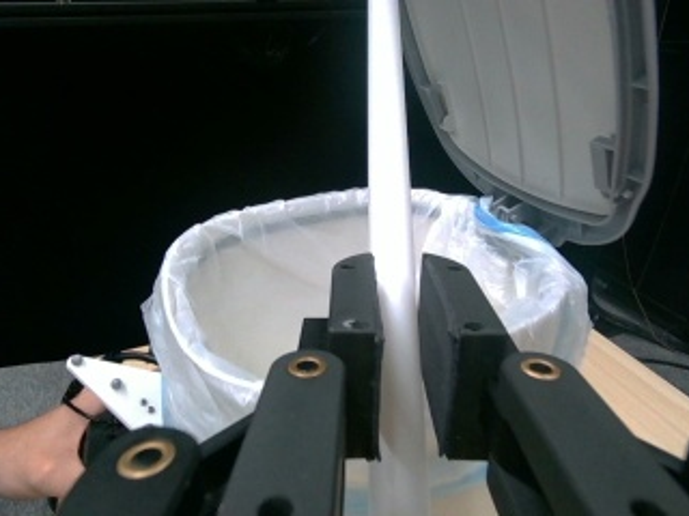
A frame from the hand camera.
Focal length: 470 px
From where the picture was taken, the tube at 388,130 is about 13.9 centimeters away.
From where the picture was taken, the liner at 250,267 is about 32.6 centimeters away.
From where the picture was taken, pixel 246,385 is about 17.6 centimeters away.
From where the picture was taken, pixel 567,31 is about 18.8 centimeters away.
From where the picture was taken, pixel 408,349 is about 9.1 centimeters away.
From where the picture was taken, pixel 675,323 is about 151.2 centimeters away.
